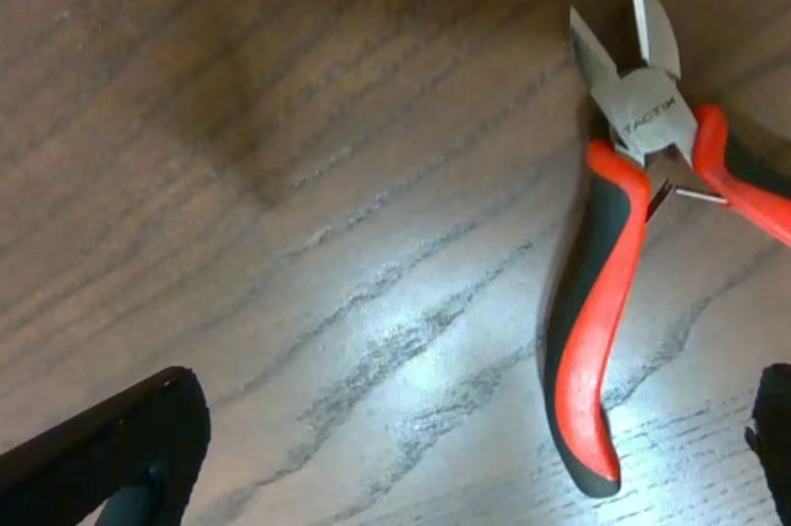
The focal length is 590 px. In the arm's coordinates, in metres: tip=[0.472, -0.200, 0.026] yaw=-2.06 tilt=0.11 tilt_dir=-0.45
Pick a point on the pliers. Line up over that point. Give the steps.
Pliers: pixel (664, 131)
Spot straight below the gripper: (470, 309)
Offset right in the picture ≈ 0.034 m
Offset up in the picture ≈ 0.042 m
Picture right, in the arm's axes = (cos(yaw), sin(yaw)) = (cos(-2.06), sin(-2.06)) = (-0.470, -0.883)
Picture up, in the arm's axes = (-sin(yaw), cos(yaw)) = (0.883, -0.470)
Move = offset right · picture right + offset up · picture up = 0.034 · (-0.470, -0.883) + 0.042 · (0.883, -0.470) = (0.021, -0.050) m
Goal = tip + move = (0.472, -0.200) + (0.021, -0.050) = (0.493, -0.250) m
Distance to move = √(0.021² + (-0.050)²) = 0.054 m
Lined up before moving (within 0.02 m)? 0.054 ≥ 0.02, so no
